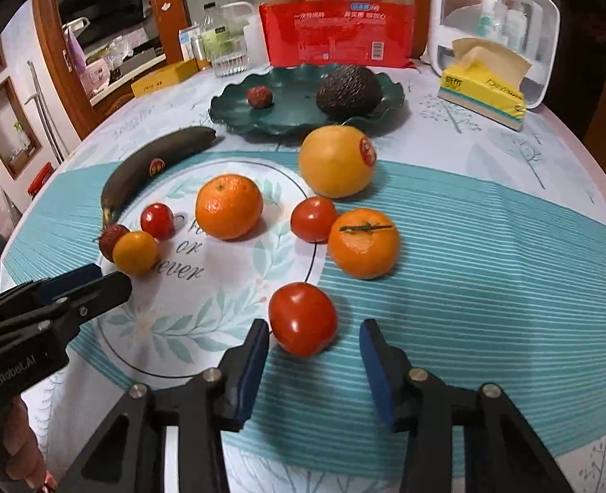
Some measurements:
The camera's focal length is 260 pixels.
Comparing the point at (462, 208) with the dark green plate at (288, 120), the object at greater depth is the dark green plate at (288, 120).
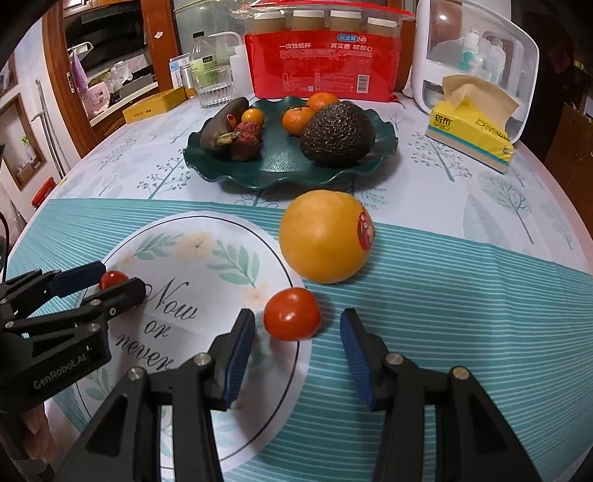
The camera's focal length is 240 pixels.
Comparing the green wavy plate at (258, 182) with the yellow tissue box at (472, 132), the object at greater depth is the yellow tissue box.
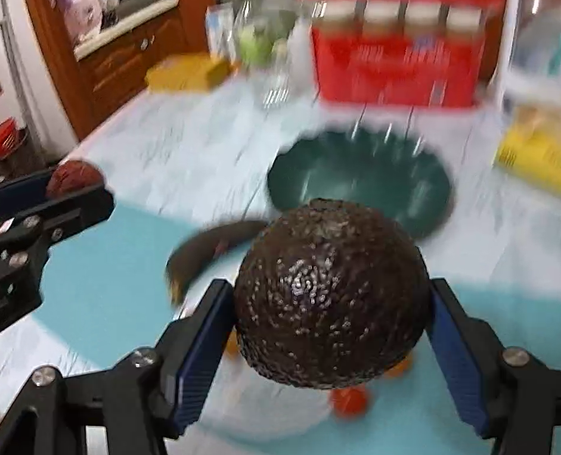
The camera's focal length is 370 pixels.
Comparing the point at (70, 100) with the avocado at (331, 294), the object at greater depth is the point at (70, 100).
